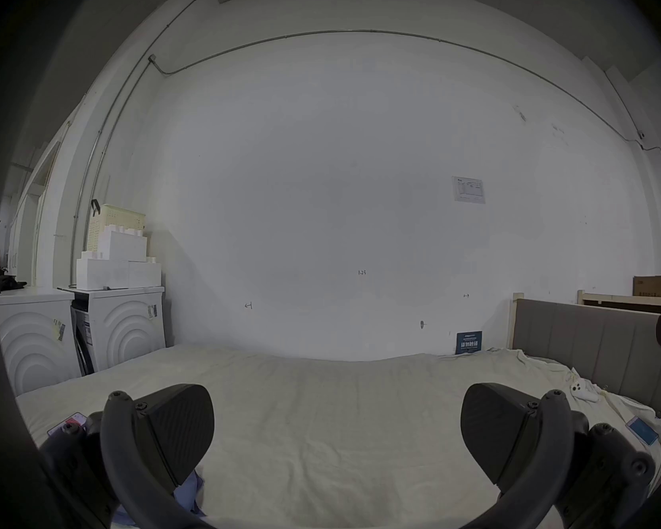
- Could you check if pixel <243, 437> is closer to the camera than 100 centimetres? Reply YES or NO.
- YES.
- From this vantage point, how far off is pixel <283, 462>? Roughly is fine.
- 37 centimetres.
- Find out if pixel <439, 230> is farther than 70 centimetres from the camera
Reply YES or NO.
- YES.
